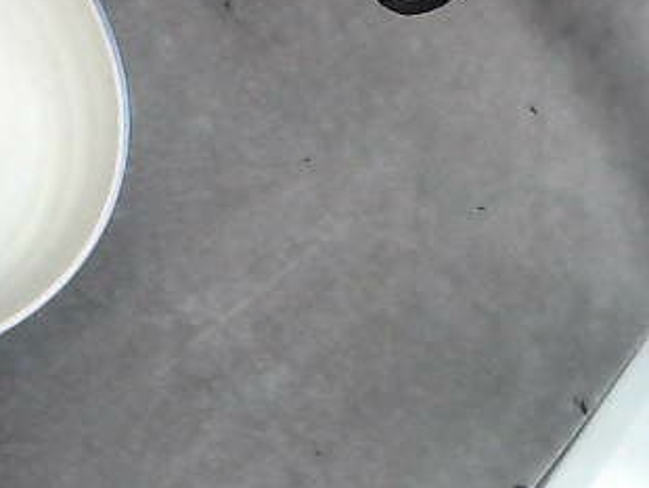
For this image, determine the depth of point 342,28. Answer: It's 461 mm away.
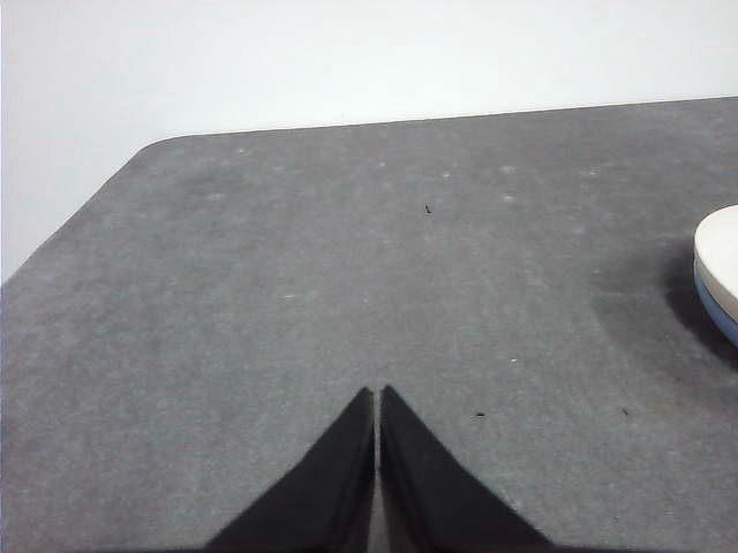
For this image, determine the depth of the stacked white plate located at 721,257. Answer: It's 315 mm away.
